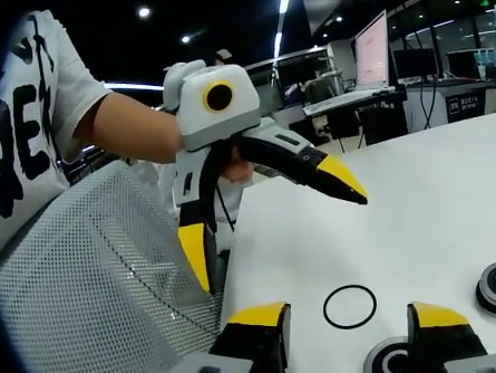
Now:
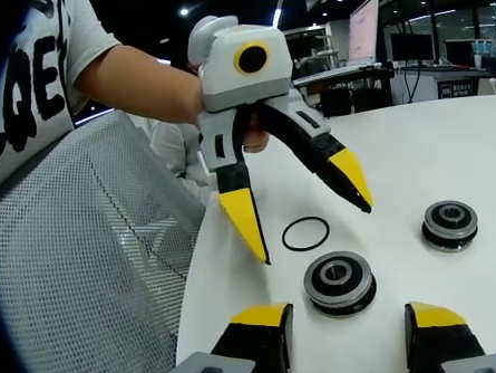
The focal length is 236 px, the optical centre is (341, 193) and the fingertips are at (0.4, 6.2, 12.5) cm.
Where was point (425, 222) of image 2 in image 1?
[479, 287]
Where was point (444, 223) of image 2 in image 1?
out of view
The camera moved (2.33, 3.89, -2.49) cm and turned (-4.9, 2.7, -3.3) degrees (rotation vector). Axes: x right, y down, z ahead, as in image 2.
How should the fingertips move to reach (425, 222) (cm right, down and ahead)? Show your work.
Same point in image 1: (479, 287)
Lens distortion: too large to triangulate
Depth ≈ 16.6 cm
Right of the camera ≈ 6.2 cm
Down from the camera ≈ 2.2 cm
From the fingertips = (right, down, depth) − fingertips = (6.2, 2.2, 16.6) − (0.4, 6.2, 12.5) = (5.8, -4.0, 4.1) cm
Is that point where the fingertips would close? no
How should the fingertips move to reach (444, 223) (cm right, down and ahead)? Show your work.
Same point in image 1: out of view, so can't triangulate
Depth ≈ 15.7 cm
Right of the camera ≈ 7.3 cm
Down from the camera ≈ 2.2 cm
From the fingertips = (right, down, depth) − fingertips = (7.3, 2.2, 15.7) − (0.4, 6.2, 12.5) = (6.9, -4.0, 3.2) cm
Is that point where the fingertips would close? no
